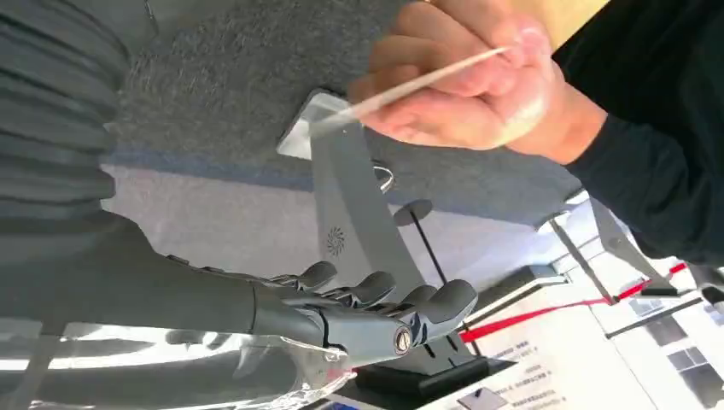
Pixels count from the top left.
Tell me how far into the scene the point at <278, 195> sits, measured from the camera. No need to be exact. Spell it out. one hundred eighty-three centimetres
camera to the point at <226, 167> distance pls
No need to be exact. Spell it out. one hundred fifty-four centimetres
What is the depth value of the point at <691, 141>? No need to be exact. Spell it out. fifty-two centimetres
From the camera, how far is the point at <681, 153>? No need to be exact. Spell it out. fifty-one centimetres
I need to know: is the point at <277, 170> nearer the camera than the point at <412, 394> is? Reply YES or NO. NO
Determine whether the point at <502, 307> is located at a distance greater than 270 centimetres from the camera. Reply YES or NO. YES
